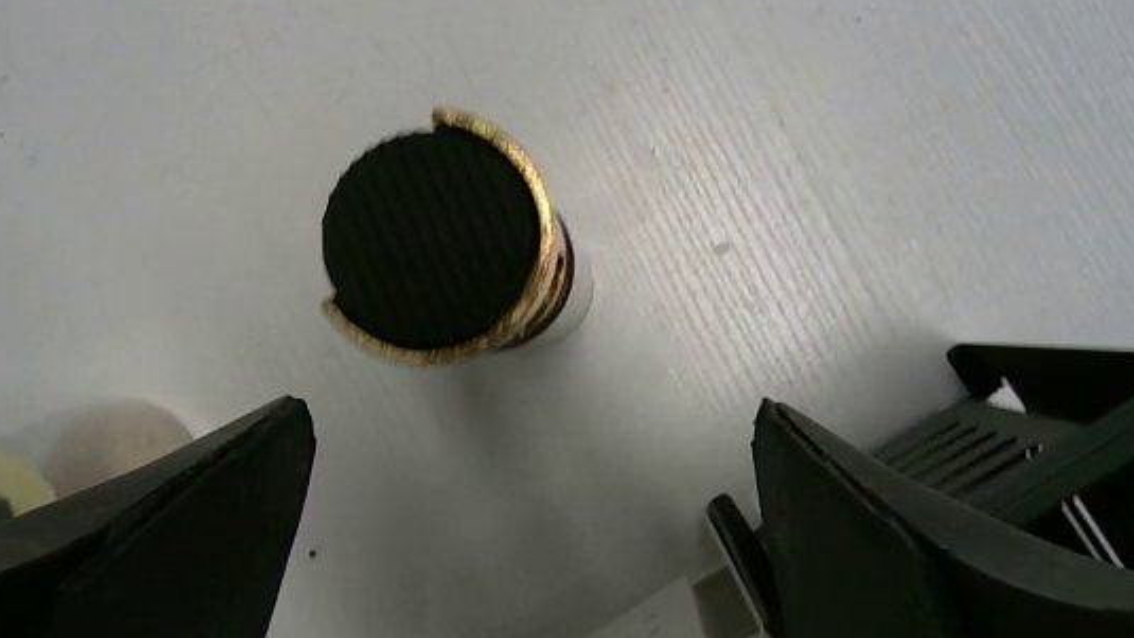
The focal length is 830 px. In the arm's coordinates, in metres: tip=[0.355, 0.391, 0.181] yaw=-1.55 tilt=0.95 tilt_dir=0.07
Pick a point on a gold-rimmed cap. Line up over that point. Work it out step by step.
Gold-rimmed cap: at (545, 293)
Going straight down, the gripper lands at: (576, 397)
Gap right in the image ≈ 0.001 m
Gap up in the image ≈ 0.023 m
Image right, in the arm's axes = (cos(yaw), sin(yaw)) = (cos(-1.55), sin(-1.55)) = (0.021, -1.000)
Image up, in the arm's axes = (-sin(yaw), cos(yaw)) = (1.000, 0.021)
Move = gap right × image right + gap up × image up = 0.001 × (0.021, -1.000) + 0.023 × (1.000, 0.021) = (0.023, -0.001) m
Goal = tip + move = (0.355, 0.391) + (0.023, -0.001) = (0.378, 0.390) m
Distance to move = √(0.023² + (-0.001)²) = 0.023 m
Lined up to begin with (within 0.02 m)? 0.023 ≥ 0.02, so no
